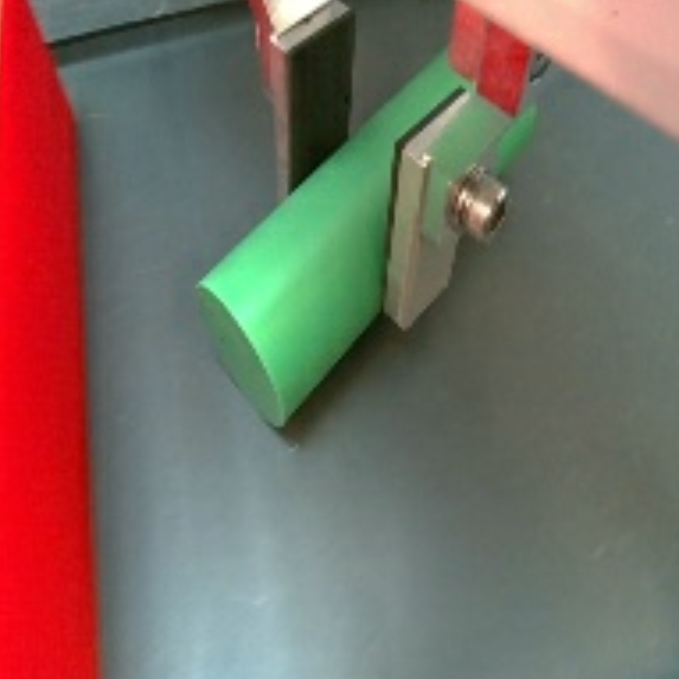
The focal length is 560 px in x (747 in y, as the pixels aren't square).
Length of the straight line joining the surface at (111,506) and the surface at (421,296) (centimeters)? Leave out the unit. 8.5
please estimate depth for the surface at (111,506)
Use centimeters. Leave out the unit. 13.4
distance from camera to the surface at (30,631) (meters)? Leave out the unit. 0.092
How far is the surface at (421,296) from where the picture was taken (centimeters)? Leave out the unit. 13.8
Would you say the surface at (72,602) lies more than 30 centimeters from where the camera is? No.
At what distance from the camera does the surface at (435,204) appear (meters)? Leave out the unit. 0.114
